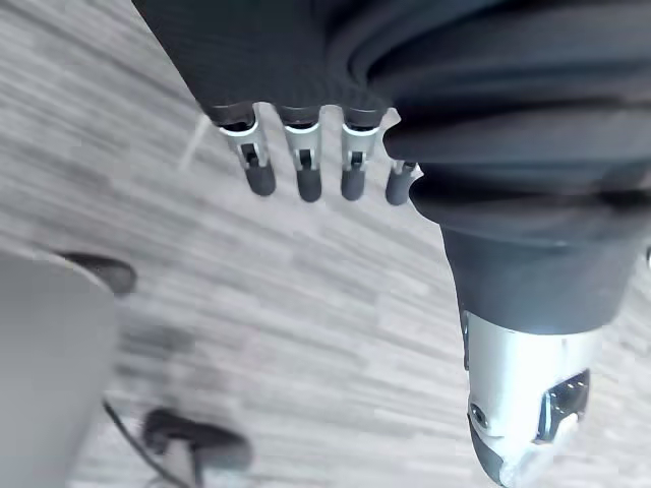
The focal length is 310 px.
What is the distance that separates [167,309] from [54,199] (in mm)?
213

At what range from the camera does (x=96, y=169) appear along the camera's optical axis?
0.43 m

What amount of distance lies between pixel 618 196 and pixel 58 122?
1.912 feet

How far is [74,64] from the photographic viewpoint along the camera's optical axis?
416mm

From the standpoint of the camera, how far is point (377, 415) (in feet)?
2.25

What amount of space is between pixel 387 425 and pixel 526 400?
662 millimetres

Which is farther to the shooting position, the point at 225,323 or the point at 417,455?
the point at 417,455

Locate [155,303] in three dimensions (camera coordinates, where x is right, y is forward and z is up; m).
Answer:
(-0.281, 0.480, -0.076)

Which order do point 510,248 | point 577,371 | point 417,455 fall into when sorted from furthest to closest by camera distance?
point 417,455
point 577,371
point 510,248

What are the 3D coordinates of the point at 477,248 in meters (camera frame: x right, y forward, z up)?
(0.038, 0.082, 0.002)

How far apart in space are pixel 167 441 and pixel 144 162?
44.1 cm

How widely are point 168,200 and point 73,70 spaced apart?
207 millimetres

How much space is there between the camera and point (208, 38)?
0.260 feet

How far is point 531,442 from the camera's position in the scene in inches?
5.31

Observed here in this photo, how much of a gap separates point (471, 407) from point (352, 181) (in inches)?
5.64

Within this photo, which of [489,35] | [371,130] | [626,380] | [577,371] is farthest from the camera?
[626,380]

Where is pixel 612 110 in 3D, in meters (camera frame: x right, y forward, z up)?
(0.045, 0.049, 0.023)

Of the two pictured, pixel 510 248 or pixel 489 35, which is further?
pixel 510 248

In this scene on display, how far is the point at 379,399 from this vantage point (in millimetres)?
684

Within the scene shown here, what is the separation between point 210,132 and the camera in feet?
1.62

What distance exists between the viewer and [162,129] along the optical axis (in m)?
0.47

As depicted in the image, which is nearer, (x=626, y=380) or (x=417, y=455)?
(x=417, y=455)

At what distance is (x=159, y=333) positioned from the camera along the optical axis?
0.49 metres
